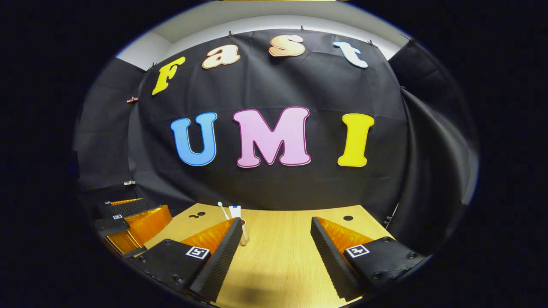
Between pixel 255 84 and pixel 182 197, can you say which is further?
pixel 182 197

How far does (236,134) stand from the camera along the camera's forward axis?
0.634m

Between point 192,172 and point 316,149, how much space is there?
709 millimetres

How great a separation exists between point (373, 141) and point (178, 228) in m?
1.141

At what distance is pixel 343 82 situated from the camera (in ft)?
1.688

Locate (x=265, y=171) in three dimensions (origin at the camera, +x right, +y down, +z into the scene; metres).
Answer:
(-0.046, 0.077, 0.681)

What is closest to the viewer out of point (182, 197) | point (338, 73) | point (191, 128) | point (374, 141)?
point (338, 73)

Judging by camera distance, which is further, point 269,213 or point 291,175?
point 269,213

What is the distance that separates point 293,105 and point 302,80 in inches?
5.98

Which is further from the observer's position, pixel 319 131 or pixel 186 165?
pixel 186 165

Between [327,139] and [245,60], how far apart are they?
2.024 ft

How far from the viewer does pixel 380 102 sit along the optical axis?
0.506 meters

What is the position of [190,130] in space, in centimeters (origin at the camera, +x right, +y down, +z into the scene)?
(-46.0, -17.2, 64.3)

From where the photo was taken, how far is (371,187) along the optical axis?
0.641m

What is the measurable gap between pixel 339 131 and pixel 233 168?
1.852 feet

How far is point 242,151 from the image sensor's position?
0.652 m

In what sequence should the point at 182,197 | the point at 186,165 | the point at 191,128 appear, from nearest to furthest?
the point at 191,128
the point at 186,165
the point at 182,197

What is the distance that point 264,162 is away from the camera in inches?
26.16

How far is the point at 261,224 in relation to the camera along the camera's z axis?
0.635 meters

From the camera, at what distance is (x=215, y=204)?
0.808 metres

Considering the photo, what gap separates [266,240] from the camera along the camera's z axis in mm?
493

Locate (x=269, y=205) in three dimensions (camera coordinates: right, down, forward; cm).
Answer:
(-3.4, 31.0, 75.9)

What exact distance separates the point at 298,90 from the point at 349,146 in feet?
1.277
